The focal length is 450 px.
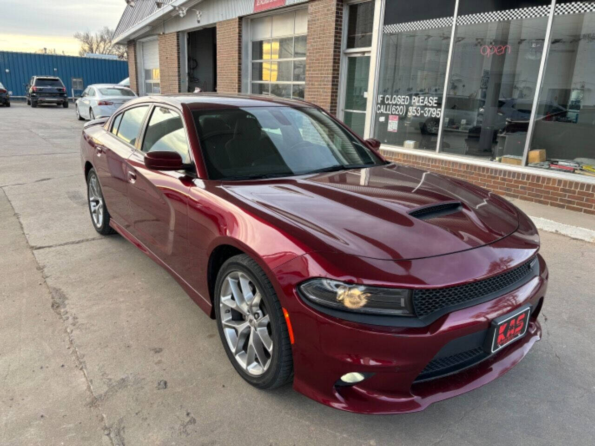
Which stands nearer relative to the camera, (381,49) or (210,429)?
(210,429)

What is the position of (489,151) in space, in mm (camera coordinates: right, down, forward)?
(3176, -1187, 7398)

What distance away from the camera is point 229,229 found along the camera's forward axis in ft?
8.27

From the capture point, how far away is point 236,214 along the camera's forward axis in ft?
8.24

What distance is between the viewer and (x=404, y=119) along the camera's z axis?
28.4 ft

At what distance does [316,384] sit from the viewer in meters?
2.11

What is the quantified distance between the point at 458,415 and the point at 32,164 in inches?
386

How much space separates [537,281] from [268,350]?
60.2 inches

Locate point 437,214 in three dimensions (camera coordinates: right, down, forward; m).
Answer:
(0.78, -0.05, 2.52)

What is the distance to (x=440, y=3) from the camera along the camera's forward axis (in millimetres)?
7750

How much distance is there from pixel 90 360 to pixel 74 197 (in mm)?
4784

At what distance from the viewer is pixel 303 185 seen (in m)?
2.85

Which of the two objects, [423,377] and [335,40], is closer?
[423,377]

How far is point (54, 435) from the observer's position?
2232 mm

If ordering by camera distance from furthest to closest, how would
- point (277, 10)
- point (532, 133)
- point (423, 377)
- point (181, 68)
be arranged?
point (181, 68), point (277, 10), point (532, 133), point (423, 377)

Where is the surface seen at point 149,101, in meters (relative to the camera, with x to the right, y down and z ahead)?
(-1.34, -1.11, 4.05)

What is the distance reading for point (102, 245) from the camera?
4.85m

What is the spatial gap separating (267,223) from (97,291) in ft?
7.13

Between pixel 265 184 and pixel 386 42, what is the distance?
7088 millimetres

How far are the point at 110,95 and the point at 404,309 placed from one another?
1793cm

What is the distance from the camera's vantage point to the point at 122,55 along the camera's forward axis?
38219mm

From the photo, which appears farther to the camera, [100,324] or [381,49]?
[381,49]

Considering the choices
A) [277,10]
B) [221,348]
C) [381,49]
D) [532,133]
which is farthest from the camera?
[277,10]
